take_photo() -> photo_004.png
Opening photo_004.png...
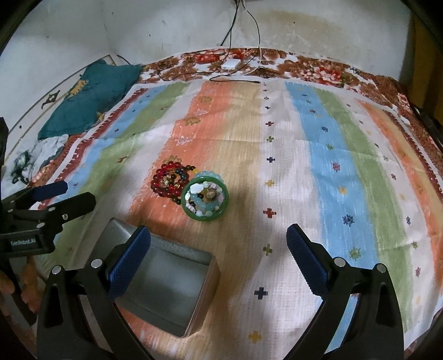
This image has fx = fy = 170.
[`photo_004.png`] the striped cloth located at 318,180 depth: 0.265m
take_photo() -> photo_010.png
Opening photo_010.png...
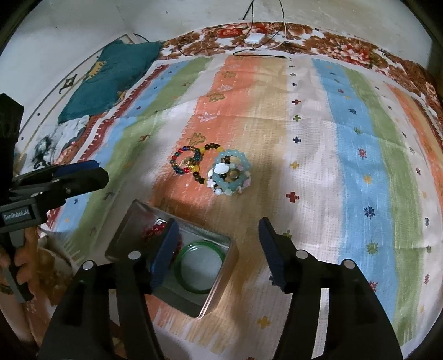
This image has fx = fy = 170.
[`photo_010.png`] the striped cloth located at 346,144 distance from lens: 0.246m
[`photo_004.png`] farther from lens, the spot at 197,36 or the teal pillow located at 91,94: The spot at 197,36
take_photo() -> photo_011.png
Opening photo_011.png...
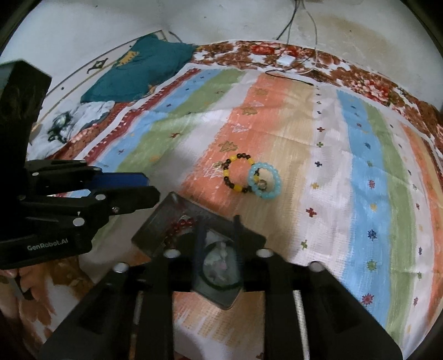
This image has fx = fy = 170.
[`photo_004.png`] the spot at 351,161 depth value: 0.284m
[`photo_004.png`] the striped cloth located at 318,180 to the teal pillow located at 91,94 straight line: 0.894m
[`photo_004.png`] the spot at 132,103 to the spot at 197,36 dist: 0.593m
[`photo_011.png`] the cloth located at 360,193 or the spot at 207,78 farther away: The spot at 207,78
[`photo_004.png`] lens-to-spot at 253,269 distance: 0.187m
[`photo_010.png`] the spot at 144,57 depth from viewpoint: 0.628m
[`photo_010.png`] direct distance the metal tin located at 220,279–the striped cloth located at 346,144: 0.301m
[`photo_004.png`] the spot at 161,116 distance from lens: 0.458m
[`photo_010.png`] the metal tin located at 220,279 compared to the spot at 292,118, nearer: The metal tin located at 220,279
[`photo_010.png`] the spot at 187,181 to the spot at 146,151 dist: 0.136m
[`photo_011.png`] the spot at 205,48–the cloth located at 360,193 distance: 1.074m
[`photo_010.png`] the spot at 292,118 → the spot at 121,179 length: 0.371m
